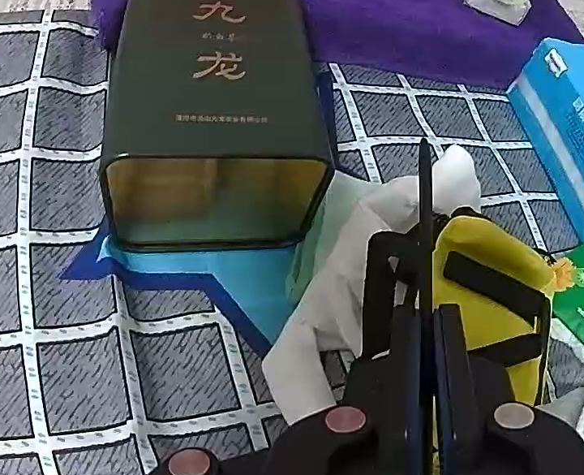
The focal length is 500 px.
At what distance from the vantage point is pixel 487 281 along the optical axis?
181 millimetres

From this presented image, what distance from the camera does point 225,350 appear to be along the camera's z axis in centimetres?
18.2

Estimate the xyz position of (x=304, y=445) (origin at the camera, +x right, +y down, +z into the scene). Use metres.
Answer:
(0.001, 0.033, 0.076)

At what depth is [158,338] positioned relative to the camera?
180 millimetres

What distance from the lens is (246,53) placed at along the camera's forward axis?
0.176 metres

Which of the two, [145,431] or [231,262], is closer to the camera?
[145,431]

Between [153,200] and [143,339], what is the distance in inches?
2.02

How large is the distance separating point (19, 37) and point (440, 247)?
22.9cm

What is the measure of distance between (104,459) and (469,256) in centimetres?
15.3

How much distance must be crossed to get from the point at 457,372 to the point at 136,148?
0.112m

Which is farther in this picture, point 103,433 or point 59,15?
point 59,15

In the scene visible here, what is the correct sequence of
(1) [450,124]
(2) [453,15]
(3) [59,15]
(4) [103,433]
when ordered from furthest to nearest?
1. (2) [453,15]
2. (1) [450,124]
3. (3) [59,15]
4. (4) [103,433]

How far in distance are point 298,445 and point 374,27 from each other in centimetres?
23.5

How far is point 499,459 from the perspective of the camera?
2.81 inches

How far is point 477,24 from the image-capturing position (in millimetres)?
331

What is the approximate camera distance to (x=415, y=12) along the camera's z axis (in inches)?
12.51

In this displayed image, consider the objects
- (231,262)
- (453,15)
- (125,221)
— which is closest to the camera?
(125,221)

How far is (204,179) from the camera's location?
163 mm

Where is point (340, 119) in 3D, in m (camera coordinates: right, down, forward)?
(0.024, -0.061, 0.253)

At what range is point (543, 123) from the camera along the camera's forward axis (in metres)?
0.267

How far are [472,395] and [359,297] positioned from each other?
90 millimetres

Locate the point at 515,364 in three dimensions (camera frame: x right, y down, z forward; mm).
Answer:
(84, 51, 175)

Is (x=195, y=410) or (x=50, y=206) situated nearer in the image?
(x=195, y=410)
